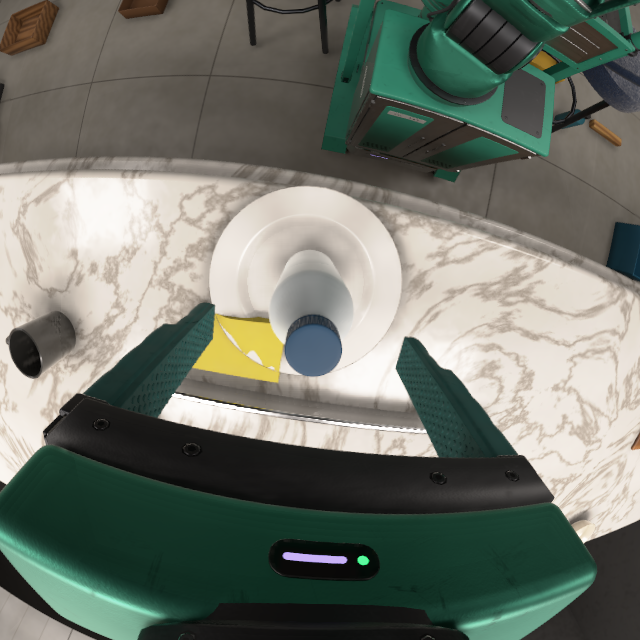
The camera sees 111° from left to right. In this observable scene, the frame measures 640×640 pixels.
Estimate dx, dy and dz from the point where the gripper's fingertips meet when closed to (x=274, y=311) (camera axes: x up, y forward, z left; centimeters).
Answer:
(1.8, 4.1, 2.7)

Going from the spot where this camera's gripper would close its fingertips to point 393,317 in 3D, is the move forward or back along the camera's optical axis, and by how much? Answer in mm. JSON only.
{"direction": "forward", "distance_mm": 240}

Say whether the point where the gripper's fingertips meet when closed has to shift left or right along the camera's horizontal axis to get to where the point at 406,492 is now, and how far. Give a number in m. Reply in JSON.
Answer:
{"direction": "right", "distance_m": 0.027}

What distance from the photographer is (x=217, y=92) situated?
1109 millimetres

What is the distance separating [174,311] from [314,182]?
288 millimetres

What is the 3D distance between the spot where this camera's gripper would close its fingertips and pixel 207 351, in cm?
29.1

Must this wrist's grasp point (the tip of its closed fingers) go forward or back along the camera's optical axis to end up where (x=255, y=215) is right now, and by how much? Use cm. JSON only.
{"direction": "forward", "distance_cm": 19.3}

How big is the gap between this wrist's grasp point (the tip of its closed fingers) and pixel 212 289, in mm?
263

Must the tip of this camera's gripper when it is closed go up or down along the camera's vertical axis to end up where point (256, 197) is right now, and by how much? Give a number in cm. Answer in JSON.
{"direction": "up", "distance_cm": 17.3}

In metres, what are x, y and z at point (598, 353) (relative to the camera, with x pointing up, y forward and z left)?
(-0.068, 0.503, -0.567)

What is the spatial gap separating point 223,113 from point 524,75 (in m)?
1.125

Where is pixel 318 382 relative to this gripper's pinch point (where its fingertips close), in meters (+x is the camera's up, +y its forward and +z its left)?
(-0.084, 0.289, -0.005)

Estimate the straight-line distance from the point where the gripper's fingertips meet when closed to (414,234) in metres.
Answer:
0.291

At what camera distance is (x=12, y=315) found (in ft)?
1.464

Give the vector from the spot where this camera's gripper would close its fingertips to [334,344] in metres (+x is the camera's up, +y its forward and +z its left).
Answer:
(-0.003, -0.018, -0.016)

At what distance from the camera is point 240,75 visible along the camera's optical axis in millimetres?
1089

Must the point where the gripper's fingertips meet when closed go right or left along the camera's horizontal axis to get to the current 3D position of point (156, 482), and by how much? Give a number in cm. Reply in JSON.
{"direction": "left", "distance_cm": 2.5}

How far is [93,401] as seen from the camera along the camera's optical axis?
7.1 centimetres

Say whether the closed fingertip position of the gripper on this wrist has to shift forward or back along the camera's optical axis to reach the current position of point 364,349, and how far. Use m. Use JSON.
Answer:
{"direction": "forward", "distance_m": 0.253}

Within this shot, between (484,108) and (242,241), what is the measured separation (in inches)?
20.65
